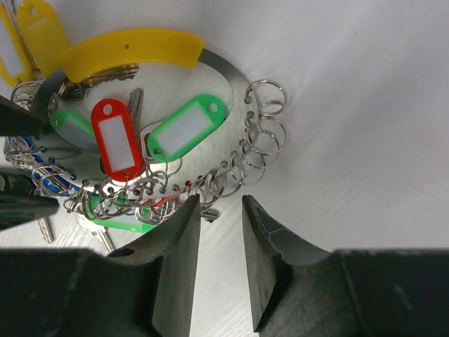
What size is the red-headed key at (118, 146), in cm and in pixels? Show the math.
Physical size ≈ 4.8 cm
Opposite edges: (104, 99), (128, 180)
Size in pixels = √((128 - 104)² + (180 - 99)²) = 84 px
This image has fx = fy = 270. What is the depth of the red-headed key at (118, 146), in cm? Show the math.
Depth = focal length · physical size / size in pixels = 270 · 4.8 / 84 = 15.4 cm
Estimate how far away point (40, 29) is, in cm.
15.0
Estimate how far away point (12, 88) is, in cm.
16.4
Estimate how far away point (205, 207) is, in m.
0.17
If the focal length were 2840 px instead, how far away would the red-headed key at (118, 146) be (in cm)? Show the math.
Depth = focal length · physical size / size in pixels = 2840 · 4.8 / 84 = 162.3 cm
